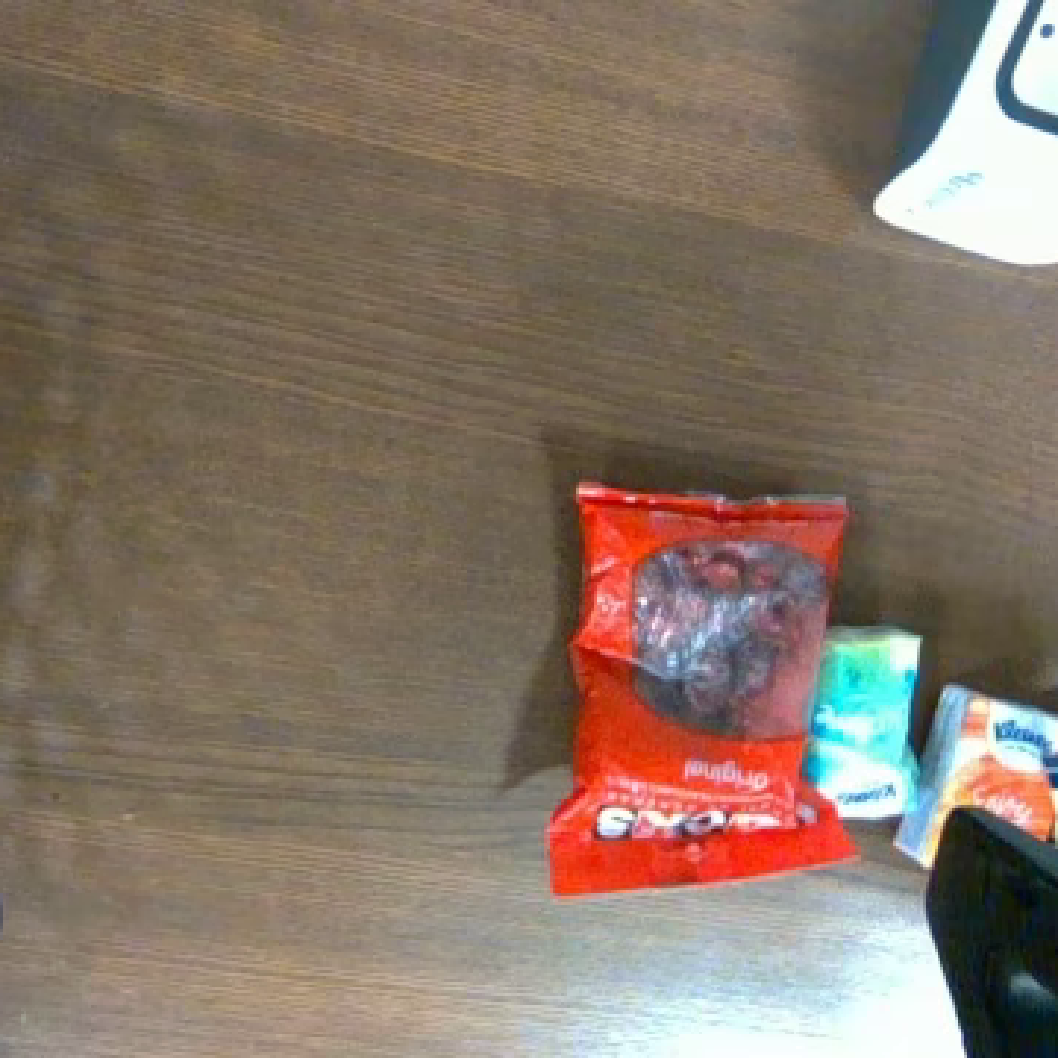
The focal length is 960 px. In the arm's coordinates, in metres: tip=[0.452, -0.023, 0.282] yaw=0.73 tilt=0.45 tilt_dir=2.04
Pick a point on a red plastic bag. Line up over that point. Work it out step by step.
Red plastic bag: at (692, 806)
Going straight down, the gripper lands at: (382, 601)
Offset right in the image ≈ 0.118 m
Offset up in the image ≈ -0.076 m
Image right, in the arm's axes = (cos(yaw), sin(yaw)) = (cos(0.73), sin(0.73)) = (0.745, 0.667)
Image up, in the arm's axes = (-sin(yaw), cos(yaw)) = (-0.667, 0.745)
Move = offset right × image right + offset up × image up = 0.118 × (0.745, 0.667) + (-0.076) × (-0.667, 0.745) = (0.139, 0.022) m
New position = tip + move = (0.452, -0.023) + (0.139, 0.022) = (0.591, -0.001) m
Distance to move = √(0.139² + 0.022²) = 0.141 m
Lined up before moving (within 0.02 m)? 0.141 ≥ 0.02, so no
